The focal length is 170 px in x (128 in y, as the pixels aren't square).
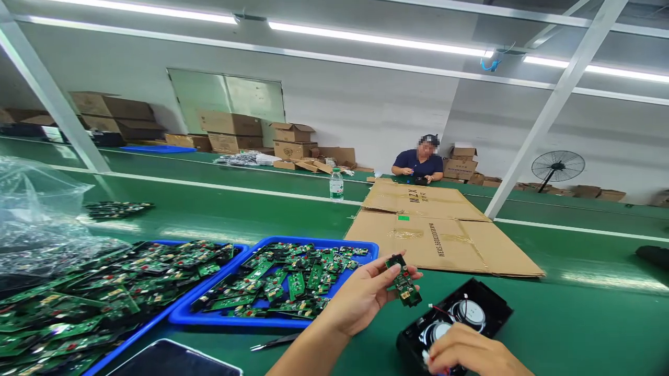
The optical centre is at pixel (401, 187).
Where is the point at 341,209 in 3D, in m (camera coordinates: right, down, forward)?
(-0.325, 0.159, 0.893)

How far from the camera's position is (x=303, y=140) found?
3.291 m

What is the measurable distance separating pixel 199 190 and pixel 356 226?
87.4 cm

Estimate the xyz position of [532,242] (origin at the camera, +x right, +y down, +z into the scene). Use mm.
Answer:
(582, 325, 737)

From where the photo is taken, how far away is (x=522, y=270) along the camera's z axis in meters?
0.517

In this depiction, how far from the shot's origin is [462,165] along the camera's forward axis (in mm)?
3419

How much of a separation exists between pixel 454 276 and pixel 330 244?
1.229 ft

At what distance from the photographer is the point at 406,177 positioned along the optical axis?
146.5cm

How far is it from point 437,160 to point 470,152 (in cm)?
204.0

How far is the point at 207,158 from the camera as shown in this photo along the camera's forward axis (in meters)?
1.396

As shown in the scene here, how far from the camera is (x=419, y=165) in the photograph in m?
1.616

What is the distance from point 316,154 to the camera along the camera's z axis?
3.407m

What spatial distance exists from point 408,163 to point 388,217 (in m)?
0.998

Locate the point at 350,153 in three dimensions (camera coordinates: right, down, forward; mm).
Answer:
(-1074, -948, 3459)

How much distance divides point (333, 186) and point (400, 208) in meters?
0.367

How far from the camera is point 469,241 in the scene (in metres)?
0.645

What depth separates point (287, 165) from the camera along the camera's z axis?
4.515 ft
